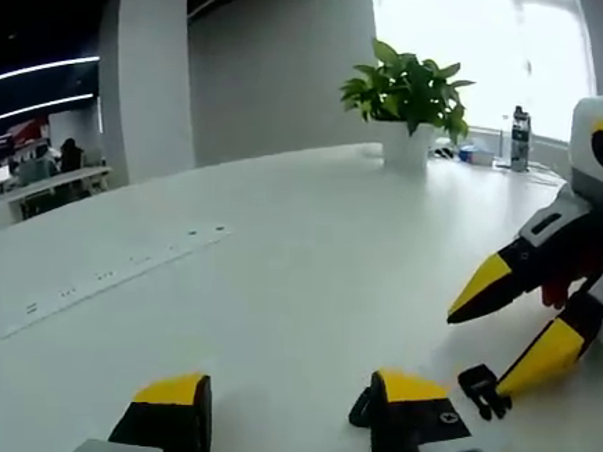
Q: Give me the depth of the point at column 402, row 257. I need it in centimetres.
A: about 25.9 centimetres
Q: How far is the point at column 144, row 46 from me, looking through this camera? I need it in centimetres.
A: about 173.6 centimetres
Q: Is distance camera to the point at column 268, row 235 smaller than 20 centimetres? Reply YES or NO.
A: NO
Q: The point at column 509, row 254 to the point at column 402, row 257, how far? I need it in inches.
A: about 4.6 inches
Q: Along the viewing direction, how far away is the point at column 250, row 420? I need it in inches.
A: about 4.3 inches
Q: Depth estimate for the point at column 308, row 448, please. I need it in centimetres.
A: about 9.5 centimetres
